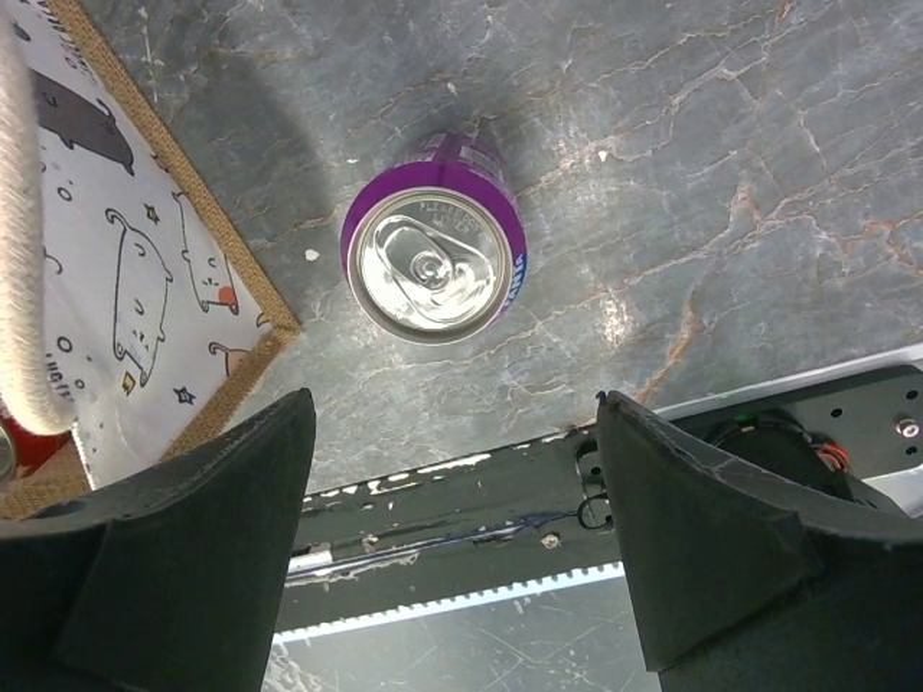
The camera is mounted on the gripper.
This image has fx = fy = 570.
Give me the width of the can located at <434, 258>, please. Use centimetres. No need to be exact. Answer in JSON. -> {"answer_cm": 6}
